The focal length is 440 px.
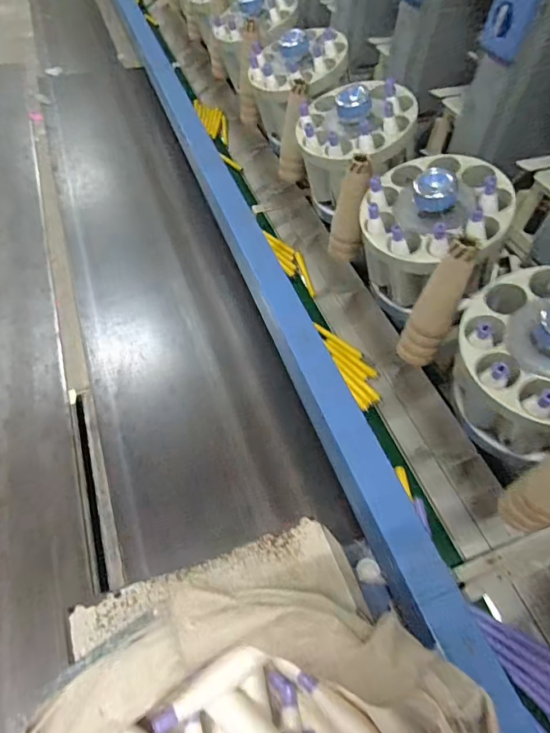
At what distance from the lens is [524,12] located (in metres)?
0.777

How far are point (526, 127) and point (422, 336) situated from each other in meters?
0.505

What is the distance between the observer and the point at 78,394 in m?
1.423

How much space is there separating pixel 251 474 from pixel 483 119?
3.419 ft

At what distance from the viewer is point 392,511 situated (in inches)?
39.23

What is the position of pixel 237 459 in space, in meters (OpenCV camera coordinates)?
(-0.113, 0.281, 1.328)

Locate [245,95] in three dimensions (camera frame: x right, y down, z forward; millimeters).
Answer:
(-87, -796, 1303)

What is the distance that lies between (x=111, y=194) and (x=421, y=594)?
6.604ft

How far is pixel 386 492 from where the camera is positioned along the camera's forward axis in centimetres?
101.8

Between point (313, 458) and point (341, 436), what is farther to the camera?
point (313, 458)

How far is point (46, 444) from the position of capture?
4.341ft

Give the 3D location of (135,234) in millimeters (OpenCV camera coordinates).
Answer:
(-584, -550, 1853)

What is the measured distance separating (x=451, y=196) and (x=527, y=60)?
1.095 ft

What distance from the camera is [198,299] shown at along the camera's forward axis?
1.668m

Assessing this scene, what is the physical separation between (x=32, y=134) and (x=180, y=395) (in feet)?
6.017

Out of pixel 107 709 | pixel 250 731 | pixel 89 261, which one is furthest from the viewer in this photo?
pixel 89 261

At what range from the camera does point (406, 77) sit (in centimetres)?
112.9

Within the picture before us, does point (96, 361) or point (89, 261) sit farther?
point (89, 261)

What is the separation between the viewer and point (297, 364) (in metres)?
1.209

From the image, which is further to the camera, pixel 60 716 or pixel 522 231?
pixel 522 231

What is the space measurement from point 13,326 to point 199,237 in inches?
30.66

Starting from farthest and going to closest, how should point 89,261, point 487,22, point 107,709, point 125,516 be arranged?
1. point 89,261
2. point 125,516
3. point 487,22
4. point 107,709

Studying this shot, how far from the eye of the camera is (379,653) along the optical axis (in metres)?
0.482
